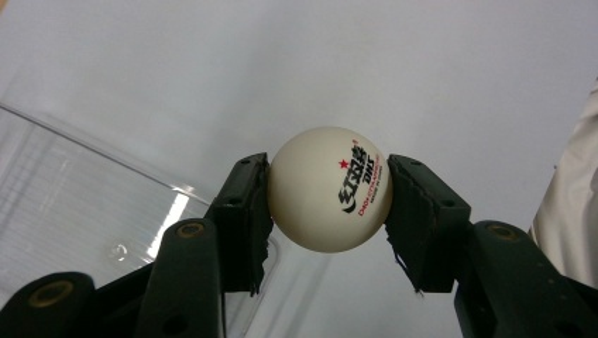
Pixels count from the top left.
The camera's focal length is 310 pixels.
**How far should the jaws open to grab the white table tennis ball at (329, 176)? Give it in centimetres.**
Roughly 3.7 centimeters

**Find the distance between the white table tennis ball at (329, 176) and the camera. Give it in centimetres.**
Roughly 8.5 centimeters

